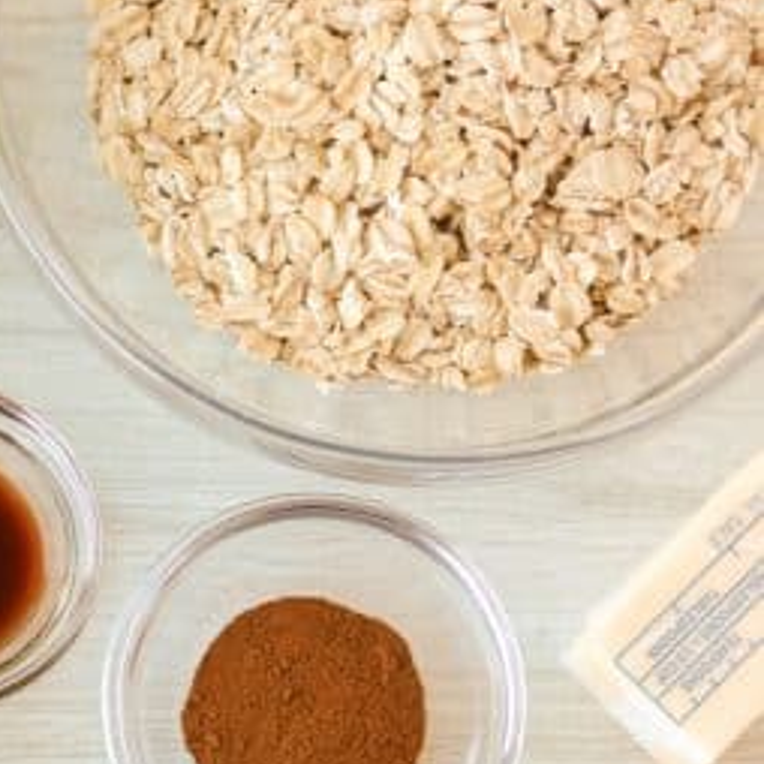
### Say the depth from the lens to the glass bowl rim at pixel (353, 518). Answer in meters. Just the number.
0.657

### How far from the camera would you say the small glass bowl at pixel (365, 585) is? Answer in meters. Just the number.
0.664

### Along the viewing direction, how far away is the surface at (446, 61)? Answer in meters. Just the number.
0.602

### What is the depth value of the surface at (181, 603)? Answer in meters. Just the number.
0.658

